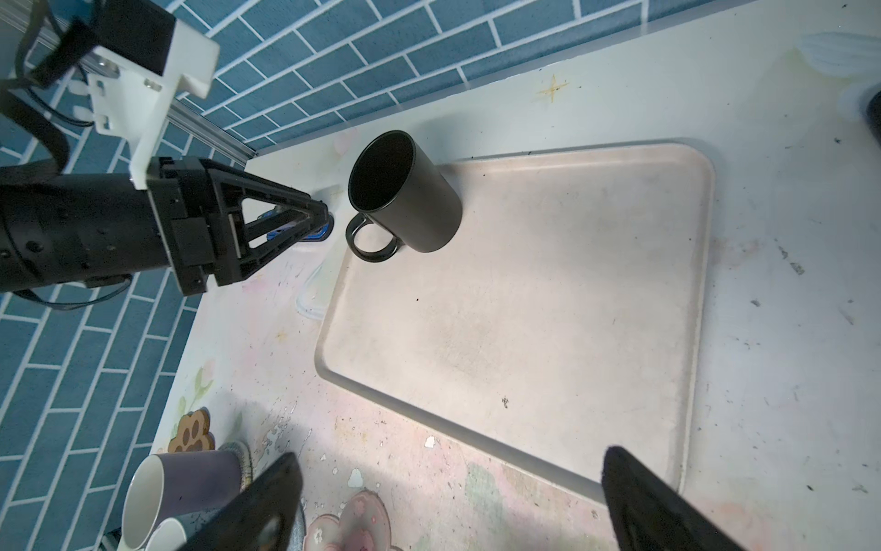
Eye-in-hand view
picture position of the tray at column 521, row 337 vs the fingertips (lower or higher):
Higher
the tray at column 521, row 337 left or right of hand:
Right
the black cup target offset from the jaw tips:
38 millimetres left, then 30 millimetres up, then 225 millimetres forward
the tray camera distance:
285 millimetres
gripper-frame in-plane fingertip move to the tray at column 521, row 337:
70 millimetres right, then 79 millimetres down
